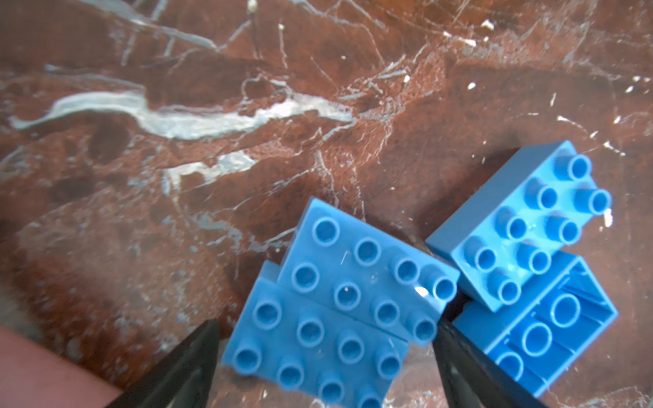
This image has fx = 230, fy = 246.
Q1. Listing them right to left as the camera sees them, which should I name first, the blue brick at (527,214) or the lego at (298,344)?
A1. the blue brick

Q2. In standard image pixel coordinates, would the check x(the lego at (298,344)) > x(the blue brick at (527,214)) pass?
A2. no

